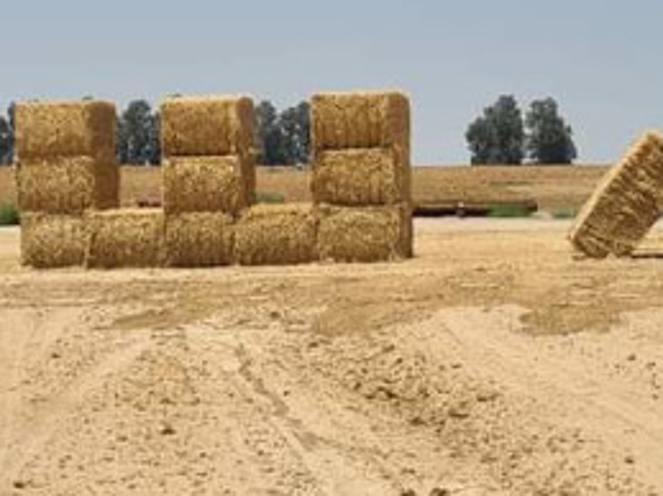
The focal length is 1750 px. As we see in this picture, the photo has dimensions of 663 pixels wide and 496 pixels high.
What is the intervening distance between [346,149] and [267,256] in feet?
5.96

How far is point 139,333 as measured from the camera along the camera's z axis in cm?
1648

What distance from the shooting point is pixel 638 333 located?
14.6 meters

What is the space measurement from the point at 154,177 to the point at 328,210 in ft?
138

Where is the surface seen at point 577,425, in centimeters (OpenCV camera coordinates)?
(150, 109, 1078)

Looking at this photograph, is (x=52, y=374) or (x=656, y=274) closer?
(x=52, y=374)

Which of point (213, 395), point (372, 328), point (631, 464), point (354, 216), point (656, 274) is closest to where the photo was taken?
point (631, 464)

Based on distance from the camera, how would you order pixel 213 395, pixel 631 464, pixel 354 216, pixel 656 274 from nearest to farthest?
pixel 631 464, pixel 213 395, pixel 656 274, pixel 354 216

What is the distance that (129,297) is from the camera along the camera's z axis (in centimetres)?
1964

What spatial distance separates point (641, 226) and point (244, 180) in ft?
17.5

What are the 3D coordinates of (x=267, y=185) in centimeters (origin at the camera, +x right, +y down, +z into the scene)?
(-233, -228, 6357)

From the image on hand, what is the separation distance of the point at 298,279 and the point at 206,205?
11.1 ft

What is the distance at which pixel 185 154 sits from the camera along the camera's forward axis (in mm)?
23847

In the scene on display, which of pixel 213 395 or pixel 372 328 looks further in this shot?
pixel 372 328

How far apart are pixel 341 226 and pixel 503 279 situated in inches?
195

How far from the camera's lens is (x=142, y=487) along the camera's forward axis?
377 inches

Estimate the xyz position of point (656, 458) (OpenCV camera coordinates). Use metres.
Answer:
(1.80, 1.17, 9.75)

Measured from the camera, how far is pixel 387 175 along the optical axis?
929 inches

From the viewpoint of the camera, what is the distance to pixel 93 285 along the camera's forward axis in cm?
2135

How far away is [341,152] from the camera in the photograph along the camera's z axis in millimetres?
23702

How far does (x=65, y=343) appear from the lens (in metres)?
15.9

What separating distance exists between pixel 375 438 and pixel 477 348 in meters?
3.23

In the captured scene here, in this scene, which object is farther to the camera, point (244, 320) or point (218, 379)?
point (244, 320)
